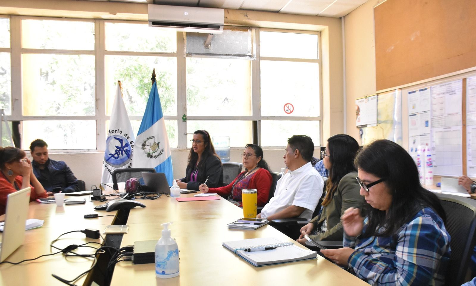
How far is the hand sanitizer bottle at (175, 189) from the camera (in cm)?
287.7
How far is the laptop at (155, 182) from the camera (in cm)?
309.4
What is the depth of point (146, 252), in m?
1.19
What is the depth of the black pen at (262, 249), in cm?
126.9
